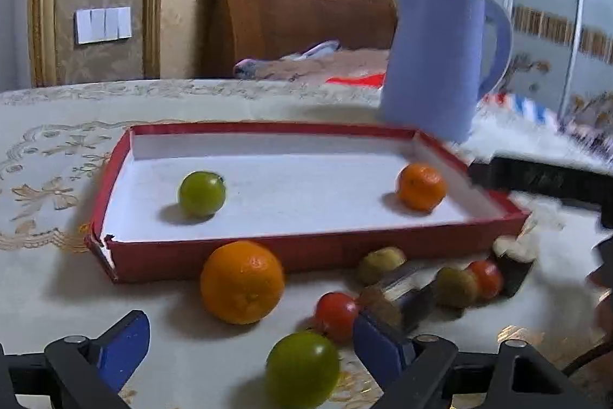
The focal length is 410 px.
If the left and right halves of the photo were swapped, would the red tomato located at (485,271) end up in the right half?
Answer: no
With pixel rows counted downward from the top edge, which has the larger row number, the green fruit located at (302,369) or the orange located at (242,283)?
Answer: the green fruit
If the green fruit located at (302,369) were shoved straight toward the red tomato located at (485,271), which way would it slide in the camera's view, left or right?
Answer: right
